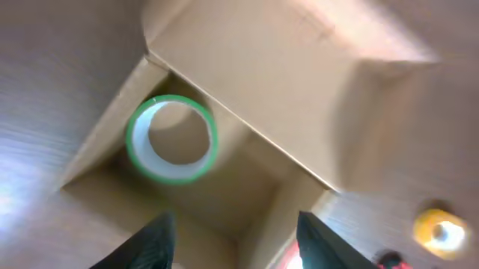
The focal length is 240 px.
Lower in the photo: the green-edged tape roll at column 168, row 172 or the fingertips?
The fingertips.
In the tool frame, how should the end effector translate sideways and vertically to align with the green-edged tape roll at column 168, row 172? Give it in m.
Left: 0.08 metres; down: 0.09 metres.
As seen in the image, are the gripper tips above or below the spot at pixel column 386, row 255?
Above.
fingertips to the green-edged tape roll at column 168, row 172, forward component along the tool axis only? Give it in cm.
16 centimetres.
